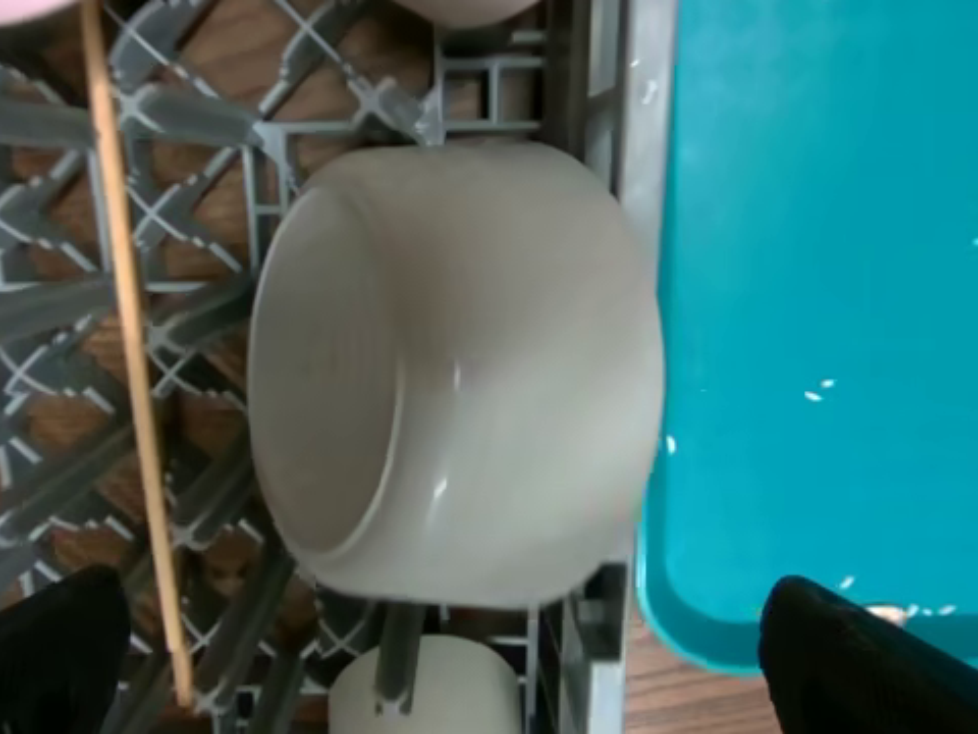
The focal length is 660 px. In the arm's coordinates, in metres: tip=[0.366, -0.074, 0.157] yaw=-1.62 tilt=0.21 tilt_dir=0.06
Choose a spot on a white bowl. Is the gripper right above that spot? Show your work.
White bowl: pixel (447, 398)
Going straight down, the gripper lands at: (447, 510)
Gap right in the image ≈ 0.000 m
Gap up in the image ≈ 0.022 m
Image right, in the arm's axes = (cos(yaw), sin(yaw)) = (cos(-1.62), sin(-1.62)) = (-0.049, -0.999)
Image up, in the arm's axes = (-sin(yaw), cos(yaw)) = (0.999, -0.049)
Move = gap right · image right + gap up · image up = 0.000 · (-0.049, -0.999) + 0.022 · (0.999, -0.049) = (0.022, -0.001) m
New position = tip + move = (0.366, -0.074) + (0.022, -0.001) = (0.388, -0.075) m
Distance to move = √(0.022² + (-0.001)²) = 0.022 m
Lined up (within 0.02 m)? 0.022 ≥ 0.02, so no
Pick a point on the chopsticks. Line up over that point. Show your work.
Chopsticks: pixel (135, 368)
Going straight down, the gripper lands at: (447, 510)
Gap right in the image ≈ -0.108 m
Gap up in the image ≈ 0.001 m
Image right, in the arm's axes = (cos(yaw), sin(yaw)) = (cos(-1.62), sin(-1.62)) = (-0.049, -0.999)
Image up, in the arm's axes = (-sin(yaw), cos(yaw)) = (0.999, -0.049)
Move = gap right · image right + gap up · image up = -0.108 · (-0.049, -0.999) + 0.001 · (0.999, -0.049) = (0.006, 0.108) m
New position = tip + move = (0.366, -0.074) + (0.006, 0.108) = (0.372, 0.034) m
Distance to move = √(0.006² + 0.108²) = 0.108 m
Already lined up (within 0.02 m)? 0.108 ≥ 0.02, so no
